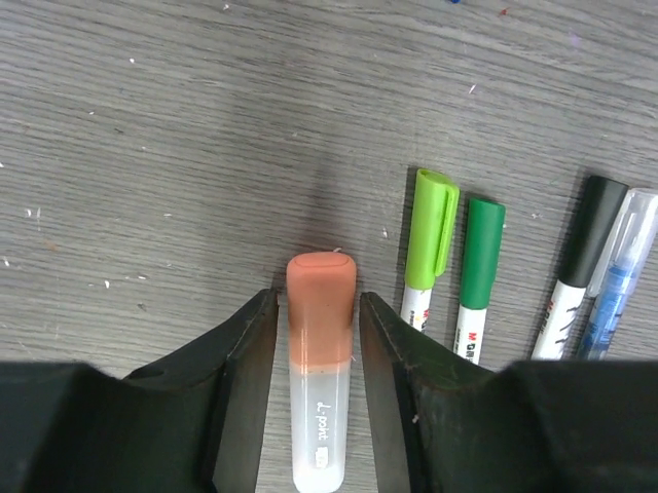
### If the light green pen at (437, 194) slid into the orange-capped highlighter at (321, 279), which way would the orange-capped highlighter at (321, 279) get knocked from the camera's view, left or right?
left

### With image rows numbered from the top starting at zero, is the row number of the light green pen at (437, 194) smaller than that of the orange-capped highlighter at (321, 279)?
yes

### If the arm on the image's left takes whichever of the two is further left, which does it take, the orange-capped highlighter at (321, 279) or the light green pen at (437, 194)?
the orange-capped highlighter

